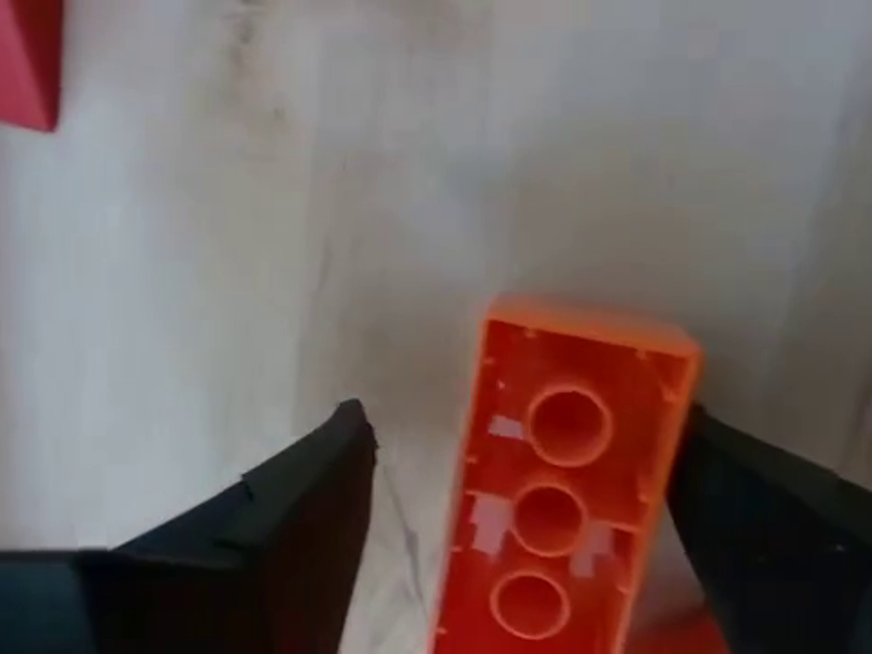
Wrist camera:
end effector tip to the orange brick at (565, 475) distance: 28 millimeters
